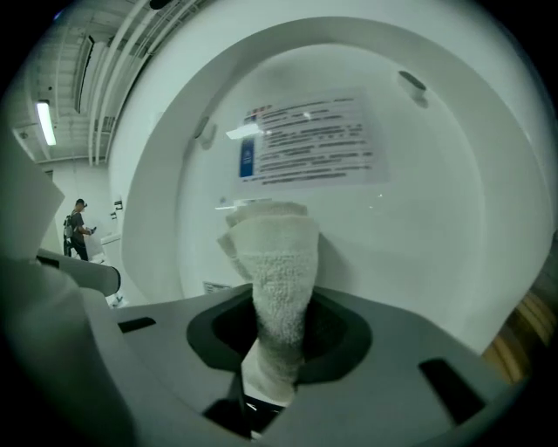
**At what distance from the camera does point <338, 225> appear, in millimeters? Return JSON.**
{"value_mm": 105}

**Distance of point <324, 232> from the lens, in millimeters? Return JSON.**
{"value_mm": 108}

**Is point <166, 218> nearer to the camera than point <362, 175>, or the other way round? Return JSON.**
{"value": "point <362, 175>"}

**I'd like the distance from the camera to point <178, 177>. Report lengths in millimeters. Return JSON.**
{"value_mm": 159}

**I'd like the distance from the camera to point <181, 178>. Report lengths in millimeters. Return JSON.**
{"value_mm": 159}

